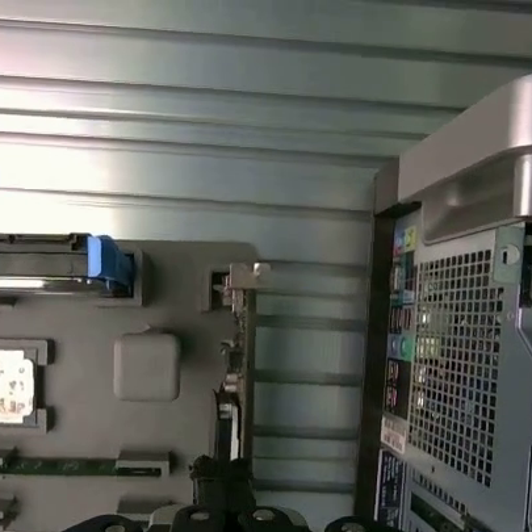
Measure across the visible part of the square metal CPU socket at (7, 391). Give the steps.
Actual size ~ 6.2 cm
Endpoints: (7, 339), (7, 430)
Size in the image = 430 - 339 = 91 px
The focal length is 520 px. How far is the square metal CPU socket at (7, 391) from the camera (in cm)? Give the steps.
Depth = focal length * actual size / size in the image = 520 * 6.2 / 91 = 35.4 cm
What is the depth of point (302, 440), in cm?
37.4
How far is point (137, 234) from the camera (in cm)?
37.0
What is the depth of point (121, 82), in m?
0.368
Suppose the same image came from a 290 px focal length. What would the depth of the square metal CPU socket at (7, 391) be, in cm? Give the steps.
Depth = focal length * actual size / size in the image = 290 * 6.2 / 91 = 19.8 cm
